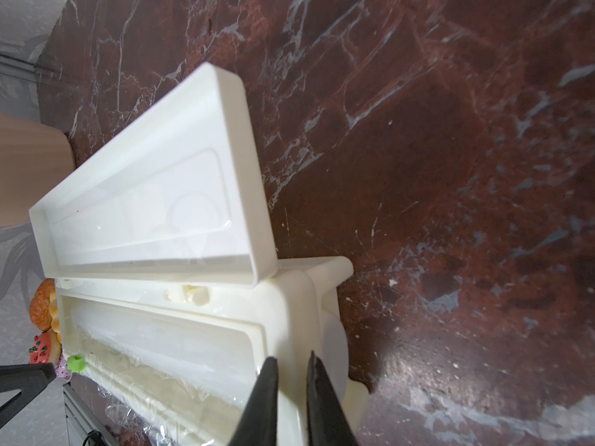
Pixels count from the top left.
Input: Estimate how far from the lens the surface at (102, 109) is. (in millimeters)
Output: 354
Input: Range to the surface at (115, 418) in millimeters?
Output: 423
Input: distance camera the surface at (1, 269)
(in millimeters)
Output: 544
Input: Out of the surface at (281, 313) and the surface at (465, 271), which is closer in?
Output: surface at (281, 313)
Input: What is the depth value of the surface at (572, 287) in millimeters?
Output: 105
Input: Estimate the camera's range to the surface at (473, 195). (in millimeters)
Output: 121
